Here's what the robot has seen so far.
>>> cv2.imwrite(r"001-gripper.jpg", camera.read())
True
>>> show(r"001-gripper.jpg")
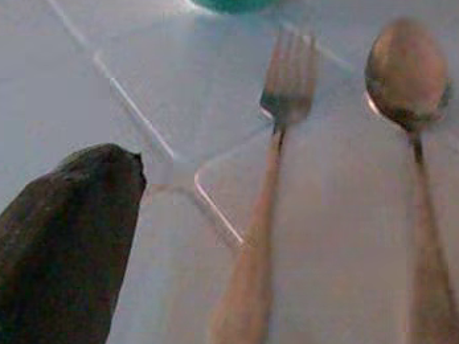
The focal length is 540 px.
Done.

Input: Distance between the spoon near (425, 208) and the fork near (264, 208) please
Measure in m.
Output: 0.058
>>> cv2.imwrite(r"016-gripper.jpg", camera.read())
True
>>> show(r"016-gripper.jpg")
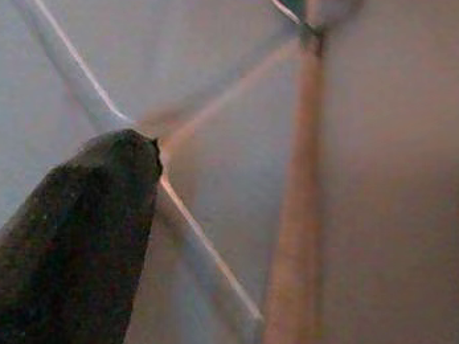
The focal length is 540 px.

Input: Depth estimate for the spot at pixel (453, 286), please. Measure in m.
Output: 0.093
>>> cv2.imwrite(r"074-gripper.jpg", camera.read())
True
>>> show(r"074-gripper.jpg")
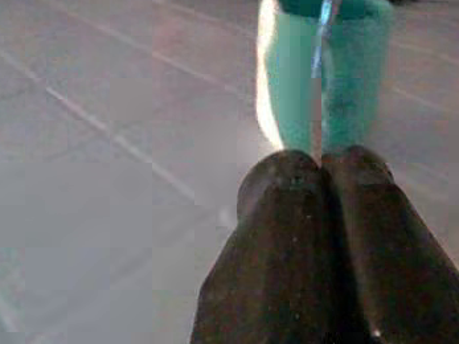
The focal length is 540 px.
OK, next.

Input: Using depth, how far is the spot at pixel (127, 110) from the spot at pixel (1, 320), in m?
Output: 0.189
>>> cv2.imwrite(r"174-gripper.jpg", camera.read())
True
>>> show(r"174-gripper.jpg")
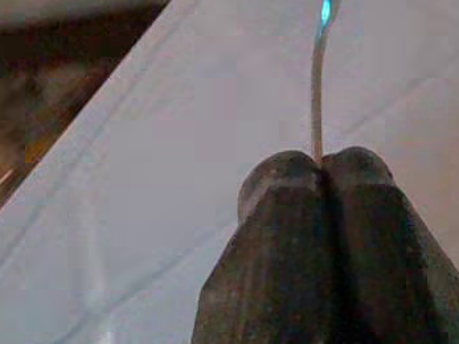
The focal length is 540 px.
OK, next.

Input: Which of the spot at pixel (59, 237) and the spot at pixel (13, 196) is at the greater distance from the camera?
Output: spot at pixel (13, 196)
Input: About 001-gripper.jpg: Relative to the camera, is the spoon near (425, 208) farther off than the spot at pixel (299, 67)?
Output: nope
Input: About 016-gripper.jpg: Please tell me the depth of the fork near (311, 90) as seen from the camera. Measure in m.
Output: 0.115
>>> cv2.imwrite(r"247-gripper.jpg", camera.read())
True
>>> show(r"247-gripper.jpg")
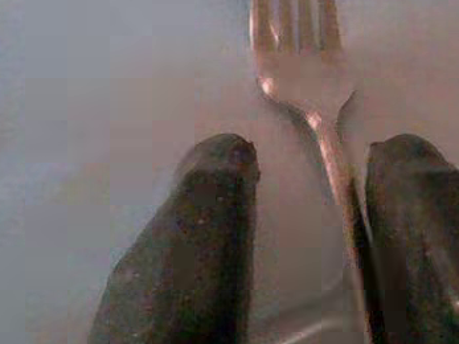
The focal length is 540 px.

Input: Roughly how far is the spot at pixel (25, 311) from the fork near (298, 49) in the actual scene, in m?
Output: 0.081
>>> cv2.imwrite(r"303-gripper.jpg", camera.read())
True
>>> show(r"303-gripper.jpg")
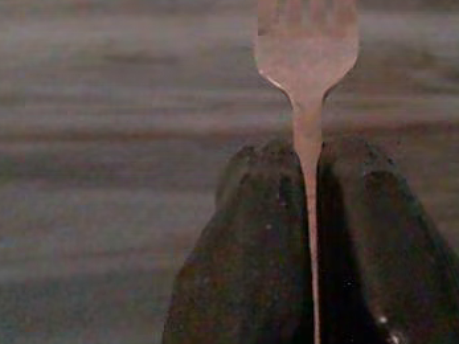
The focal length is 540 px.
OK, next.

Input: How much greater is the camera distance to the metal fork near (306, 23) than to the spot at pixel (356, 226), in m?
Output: 0.054
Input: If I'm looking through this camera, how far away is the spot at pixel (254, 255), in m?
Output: 0.065
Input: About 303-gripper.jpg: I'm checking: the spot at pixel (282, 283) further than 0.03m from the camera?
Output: yep
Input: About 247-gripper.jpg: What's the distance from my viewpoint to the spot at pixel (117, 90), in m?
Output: 0.116
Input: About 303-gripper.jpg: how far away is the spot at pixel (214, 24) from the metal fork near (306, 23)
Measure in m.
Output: 0.223
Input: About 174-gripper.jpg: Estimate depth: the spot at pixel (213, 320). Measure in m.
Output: 0.063
